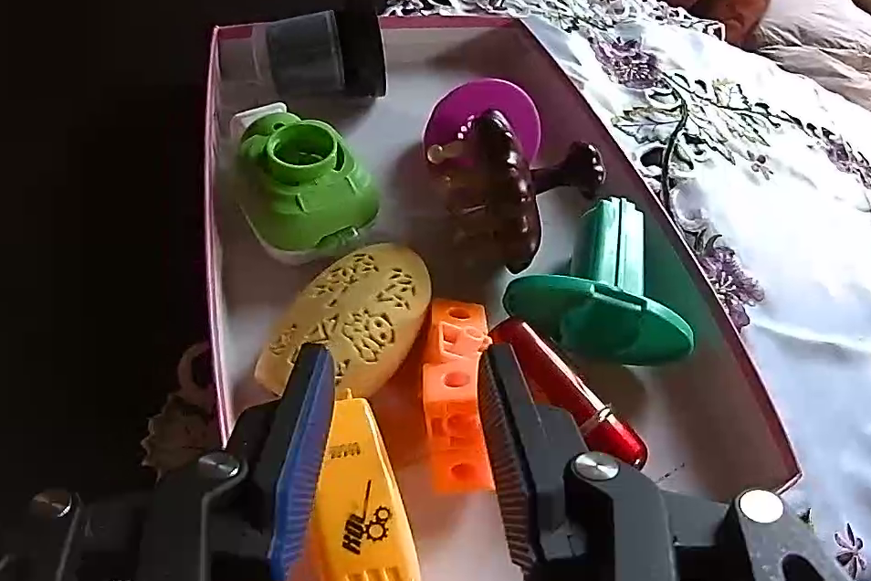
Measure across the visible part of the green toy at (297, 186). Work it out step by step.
Actual span ~ 4.8 cm
Endpoints: (249, 223), (348, 148)
Span in the image = sqrt((348 - 249)**2 + (223 - 148)**2) = 124 px
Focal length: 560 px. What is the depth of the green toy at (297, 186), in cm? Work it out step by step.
Depth = focal length * actual span / span in the image = 560 * 4.8 / 124 = 21.7 cm
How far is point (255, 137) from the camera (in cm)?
21.9
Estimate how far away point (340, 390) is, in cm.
16.5
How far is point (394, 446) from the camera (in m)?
0.175
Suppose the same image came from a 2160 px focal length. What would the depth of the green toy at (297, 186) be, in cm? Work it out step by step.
Depth = focal length * actual span / span in the image = 2160 * 4.8 / 124 = 83.6 cm
